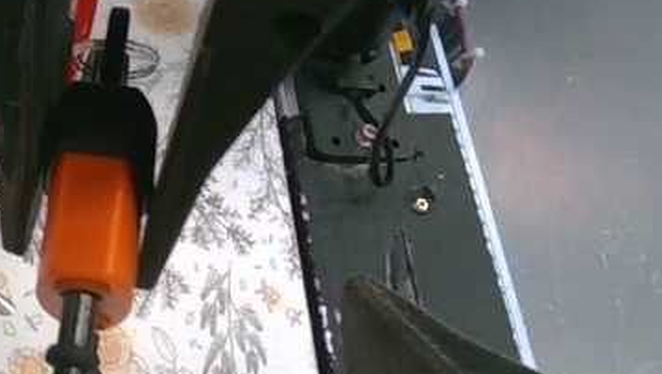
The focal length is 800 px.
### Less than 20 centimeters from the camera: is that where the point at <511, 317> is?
no

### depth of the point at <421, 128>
Approximately 53.0 centimeters.

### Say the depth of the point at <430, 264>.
It's about 48.7 centimeters away.

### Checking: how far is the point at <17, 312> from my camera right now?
I'd say 37.2 centimeters.

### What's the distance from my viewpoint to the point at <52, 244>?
14.5 centimeters or so.

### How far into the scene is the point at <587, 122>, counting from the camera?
Around 59.8 centimeters.

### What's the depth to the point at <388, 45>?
That's 54.1 centimeters.

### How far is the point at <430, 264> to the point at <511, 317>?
5.7 centimeters or so.

